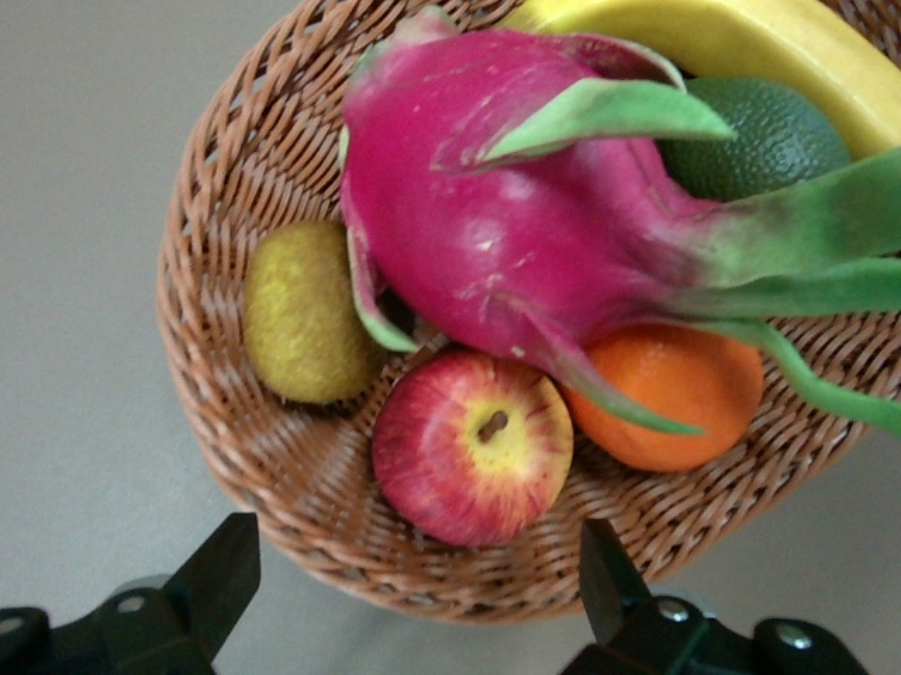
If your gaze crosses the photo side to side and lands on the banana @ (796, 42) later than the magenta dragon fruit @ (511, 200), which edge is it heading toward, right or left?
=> right
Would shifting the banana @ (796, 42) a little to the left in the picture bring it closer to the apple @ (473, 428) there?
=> yes
